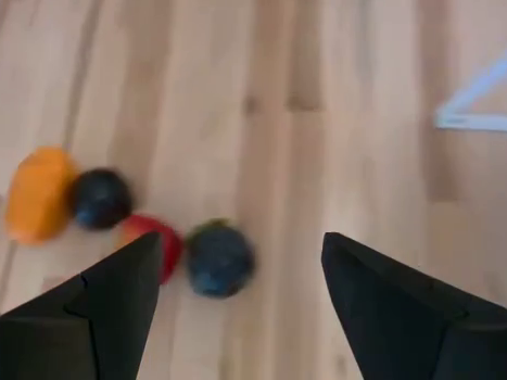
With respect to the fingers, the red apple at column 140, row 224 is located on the left.
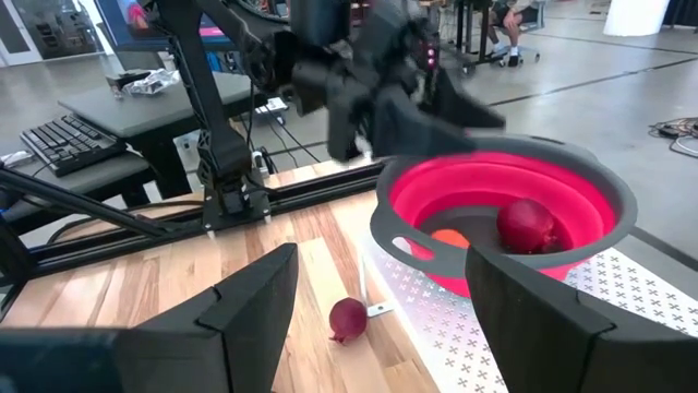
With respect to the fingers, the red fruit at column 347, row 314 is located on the left.
